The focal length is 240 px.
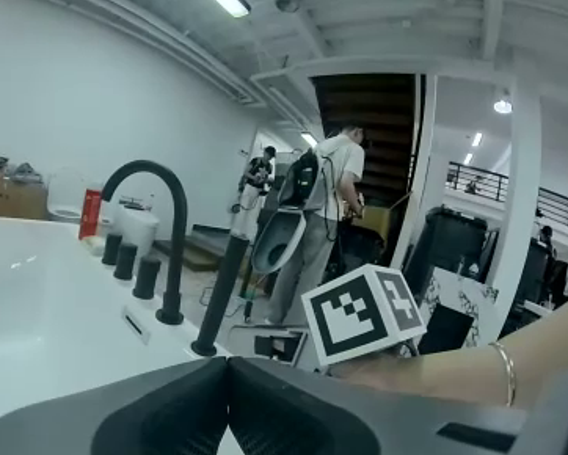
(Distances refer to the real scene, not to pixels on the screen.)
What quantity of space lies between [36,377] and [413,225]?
133.87 inches

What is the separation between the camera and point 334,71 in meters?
3.101

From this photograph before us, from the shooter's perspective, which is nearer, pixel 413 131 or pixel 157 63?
pixel 157 63

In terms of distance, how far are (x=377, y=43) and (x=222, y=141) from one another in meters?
2.948

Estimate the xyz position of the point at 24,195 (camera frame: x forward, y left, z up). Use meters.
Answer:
(1.229, 2.090, 0.311)

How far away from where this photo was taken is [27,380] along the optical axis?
0.441 metres

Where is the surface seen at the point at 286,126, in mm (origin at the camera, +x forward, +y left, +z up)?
(5428, -114, 2356)

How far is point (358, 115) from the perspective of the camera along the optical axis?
12.198 ft

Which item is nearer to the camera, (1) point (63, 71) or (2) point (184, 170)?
(1) point (63, 71)

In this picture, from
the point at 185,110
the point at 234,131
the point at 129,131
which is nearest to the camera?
the point at 129,131

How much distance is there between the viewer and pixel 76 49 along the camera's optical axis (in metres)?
1.753

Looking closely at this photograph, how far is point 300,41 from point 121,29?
93.74 inches

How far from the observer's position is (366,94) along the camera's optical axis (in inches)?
134.13

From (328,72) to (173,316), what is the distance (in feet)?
12.327

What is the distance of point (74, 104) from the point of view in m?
1.951

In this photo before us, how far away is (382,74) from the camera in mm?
3040

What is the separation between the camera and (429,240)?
262.7cm

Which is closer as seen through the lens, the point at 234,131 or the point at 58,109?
the point at 58,109

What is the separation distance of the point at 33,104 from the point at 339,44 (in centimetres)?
385.0

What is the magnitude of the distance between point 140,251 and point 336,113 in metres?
3.708

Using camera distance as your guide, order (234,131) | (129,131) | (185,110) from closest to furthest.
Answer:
(129,131)
(185,110)
(234,131)

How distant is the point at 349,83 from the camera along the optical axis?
332.2cm

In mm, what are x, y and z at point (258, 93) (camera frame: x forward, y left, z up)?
(3980, 377, 2405)
